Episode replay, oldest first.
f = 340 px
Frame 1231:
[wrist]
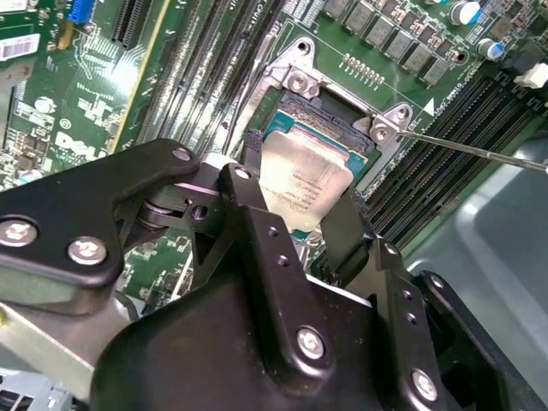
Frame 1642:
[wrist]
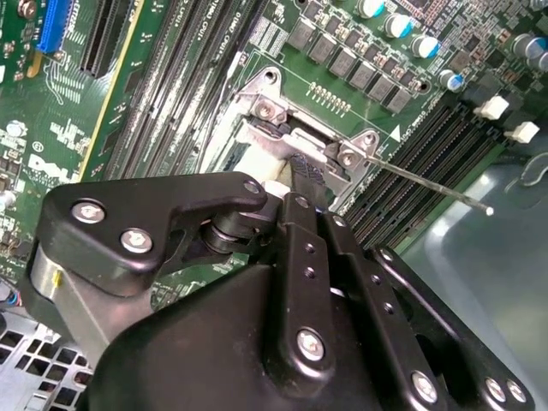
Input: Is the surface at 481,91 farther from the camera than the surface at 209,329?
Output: yes
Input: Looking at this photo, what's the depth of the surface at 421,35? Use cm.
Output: It's 13.9 cm away.
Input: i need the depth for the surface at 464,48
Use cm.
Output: 14.3 cm.
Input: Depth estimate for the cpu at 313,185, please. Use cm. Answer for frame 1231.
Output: Around 14.9 cm.
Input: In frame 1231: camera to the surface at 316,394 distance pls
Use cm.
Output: Looks like 6.1 cm.
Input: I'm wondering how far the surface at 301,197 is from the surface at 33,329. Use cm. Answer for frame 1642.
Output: Estimated: 25.0 cm.
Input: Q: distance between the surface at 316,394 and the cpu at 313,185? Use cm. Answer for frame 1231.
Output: It's about 9.8 cm.
